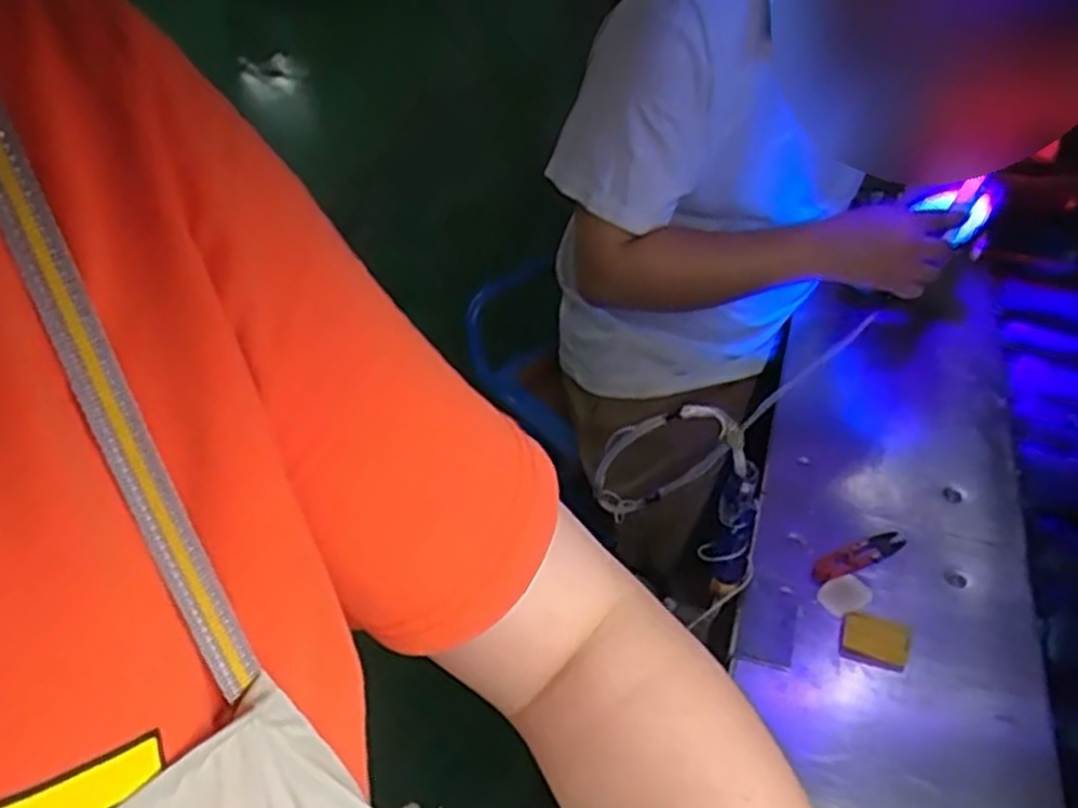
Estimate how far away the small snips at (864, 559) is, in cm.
74.9
